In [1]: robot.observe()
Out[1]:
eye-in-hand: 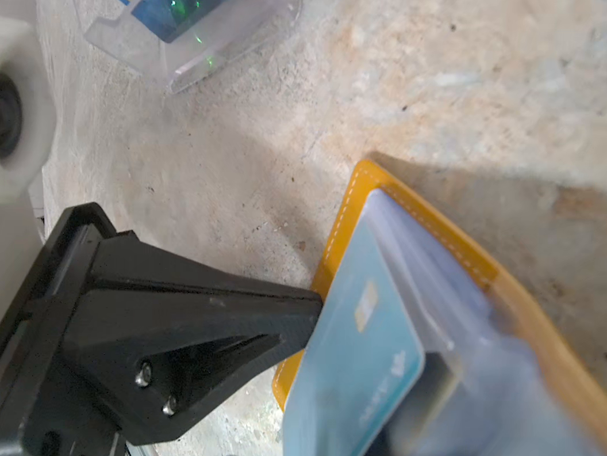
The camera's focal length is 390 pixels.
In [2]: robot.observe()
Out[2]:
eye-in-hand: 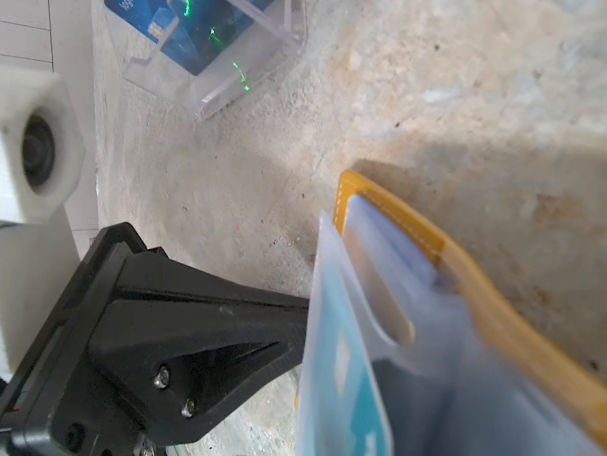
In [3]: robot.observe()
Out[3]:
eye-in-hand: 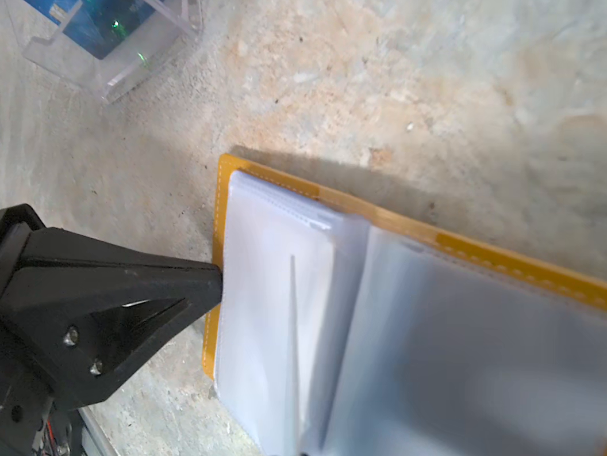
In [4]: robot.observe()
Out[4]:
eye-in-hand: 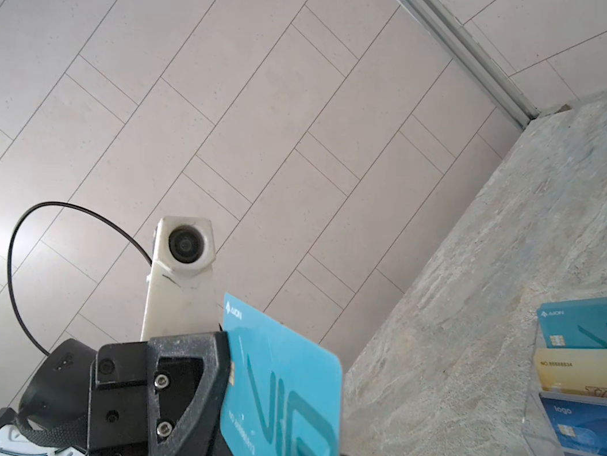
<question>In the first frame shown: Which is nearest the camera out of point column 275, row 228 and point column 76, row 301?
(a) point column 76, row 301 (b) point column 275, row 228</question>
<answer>a</answer>
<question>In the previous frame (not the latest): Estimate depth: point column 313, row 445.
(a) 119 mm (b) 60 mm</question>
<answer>a</answer>
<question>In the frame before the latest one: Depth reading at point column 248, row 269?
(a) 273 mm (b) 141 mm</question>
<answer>b</answer>
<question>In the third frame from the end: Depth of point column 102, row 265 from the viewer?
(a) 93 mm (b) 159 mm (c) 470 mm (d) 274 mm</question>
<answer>b</answer>
